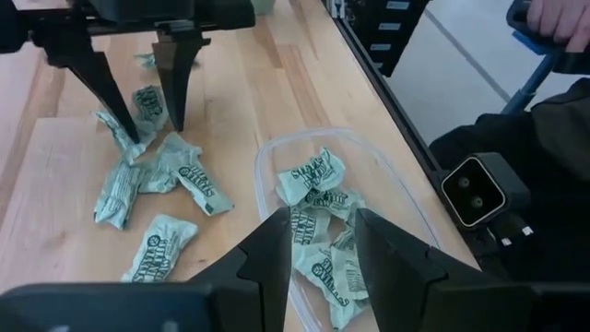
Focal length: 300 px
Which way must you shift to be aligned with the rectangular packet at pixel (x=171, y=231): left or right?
left

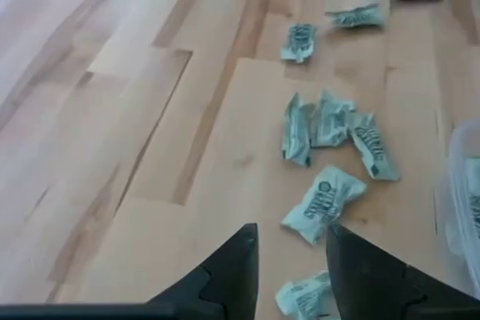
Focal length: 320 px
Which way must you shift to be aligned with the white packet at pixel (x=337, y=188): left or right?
right

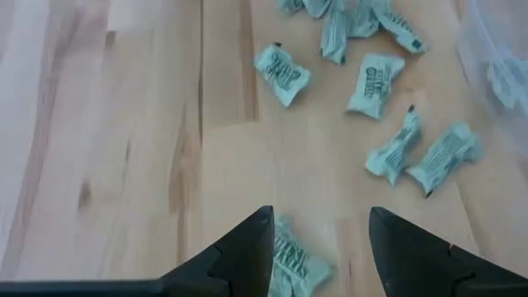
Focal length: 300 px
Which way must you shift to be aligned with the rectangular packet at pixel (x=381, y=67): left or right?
right

